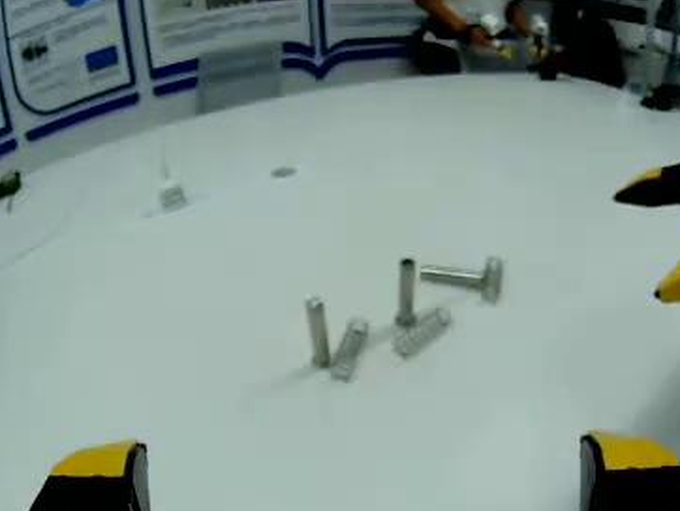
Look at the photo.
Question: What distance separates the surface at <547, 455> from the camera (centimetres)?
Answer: approx. 20.0 centimetres

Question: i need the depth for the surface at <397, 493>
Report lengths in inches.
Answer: approx. 7.8 inches

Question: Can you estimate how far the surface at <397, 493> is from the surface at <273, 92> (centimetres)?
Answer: approx. 173.9 centimetres

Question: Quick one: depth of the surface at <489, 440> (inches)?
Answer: approx. 8.6 inches

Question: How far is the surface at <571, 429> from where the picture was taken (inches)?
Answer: approx. 8.4 inches

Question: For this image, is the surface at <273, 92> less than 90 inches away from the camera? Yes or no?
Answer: yes

